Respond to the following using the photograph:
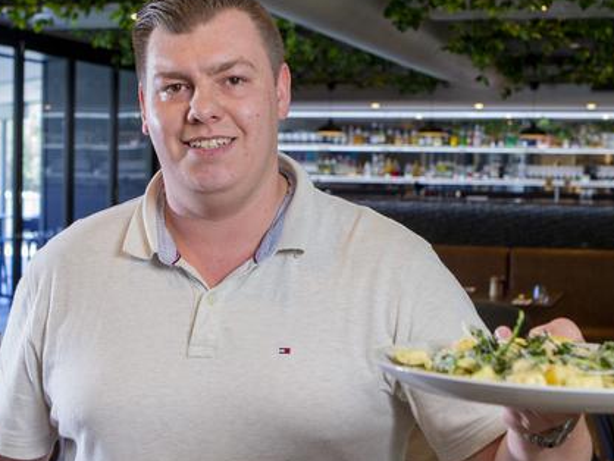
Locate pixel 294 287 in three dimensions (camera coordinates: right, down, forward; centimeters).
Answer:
(-2, 8, 169)

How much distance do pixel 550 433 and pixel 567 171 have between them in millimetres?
17418

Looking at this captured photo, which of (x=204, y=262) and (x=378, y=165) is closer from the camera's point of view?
(x=204, y=262)

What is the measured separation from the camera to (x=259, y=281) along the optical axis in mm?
1704

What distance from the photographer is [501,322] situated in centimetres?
752

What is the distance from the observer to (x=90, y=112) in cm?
1226

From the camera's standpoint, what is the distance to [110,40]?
11.1 meters

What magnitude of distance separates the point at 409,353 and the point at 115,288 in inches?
21.3

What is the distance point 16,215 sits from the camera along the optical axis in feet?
34.9

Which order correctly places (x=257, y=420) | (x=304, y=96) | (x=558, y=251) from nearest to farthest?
(x=257, y=420) → (x=558, y=251) → (x=304, y=96)

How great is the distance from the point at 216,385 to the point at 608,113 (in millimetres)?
17396

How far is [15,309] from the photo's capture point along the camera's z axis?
6.08 ft

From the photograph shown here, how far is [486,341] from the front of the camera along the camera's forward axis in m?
1.42

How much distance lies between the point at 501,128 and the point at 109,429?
17439mm

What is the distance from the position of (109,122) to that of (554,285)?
4979 millimetres

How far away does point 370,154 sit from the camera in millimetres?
19029

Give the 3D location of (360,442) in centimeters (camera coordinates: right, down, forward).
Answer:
(7, 29, 162)

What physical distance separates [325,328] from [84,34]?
1025 centimetres

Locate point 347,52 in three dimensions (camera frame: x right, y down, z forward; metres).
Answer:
(0.46, -2.03, 13.55)

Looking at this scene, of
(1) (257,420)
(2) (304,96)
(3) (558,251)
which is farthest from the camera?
(2) (304,96)

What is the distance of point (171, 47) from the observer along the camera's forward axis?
168 cm

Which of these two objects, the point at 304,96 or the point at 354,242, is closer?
the point at 354,242
